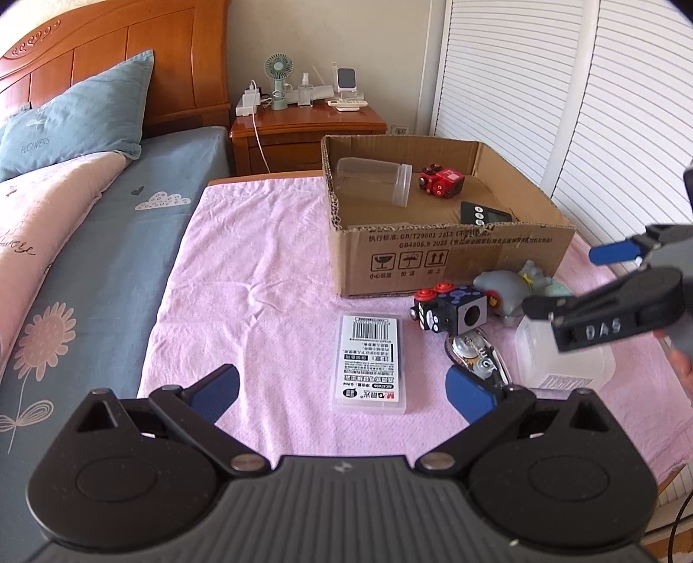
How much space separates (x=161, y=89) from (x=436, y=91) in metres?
1.096

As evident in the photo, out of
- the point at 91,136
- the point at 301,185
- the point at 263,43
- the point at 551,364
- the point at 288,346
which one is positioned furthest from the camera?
the point at 263,43

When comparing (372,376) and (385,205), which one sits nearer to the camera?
(372,376)

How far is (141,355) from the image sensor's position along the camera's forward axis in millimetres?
339

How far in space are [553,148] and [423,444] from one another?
0.743 m

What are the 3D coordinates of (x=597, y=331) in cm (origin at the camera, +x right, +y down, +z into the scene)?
(13.0, 2.0, 12.5)

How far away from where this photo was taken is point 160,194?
2.012ft

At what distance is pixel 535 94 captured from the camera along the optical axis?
24.80 inches

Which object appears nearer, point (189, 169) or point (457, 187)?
point (457, 187)

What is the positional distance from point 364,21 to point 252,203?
1095mm

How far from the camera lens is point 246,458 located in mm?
61

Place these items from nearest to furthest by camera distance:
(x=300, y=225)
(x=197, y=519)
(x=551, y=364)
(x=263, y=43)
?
(x=197, y=519) → (x=551, y=364) → (x=300, y=225) → (x=263, y=43)

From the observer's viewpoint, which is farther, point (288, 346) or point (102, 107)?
point (102, 107)

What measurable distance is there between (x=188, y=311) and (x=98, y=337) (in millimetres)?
203

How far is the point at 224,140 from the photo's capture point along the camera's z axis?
0.873 metres

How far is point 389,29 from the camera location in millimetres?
972

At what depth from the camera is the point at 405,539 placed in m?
0.039

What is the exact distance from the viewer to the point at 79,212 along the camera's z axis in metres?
0.525

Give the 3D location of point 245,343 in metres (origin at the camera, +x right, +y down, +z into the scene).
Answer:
(-0.081, 0.044, 0.261)

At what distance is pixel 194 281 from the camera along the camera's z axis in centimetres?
30.8

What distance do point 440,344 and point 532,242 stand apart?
137mm

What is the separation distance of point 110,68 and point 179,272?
1080 millimetres

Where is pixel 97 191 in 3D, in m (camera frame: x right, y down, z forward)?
(-0.599, -0.244, 0.594)
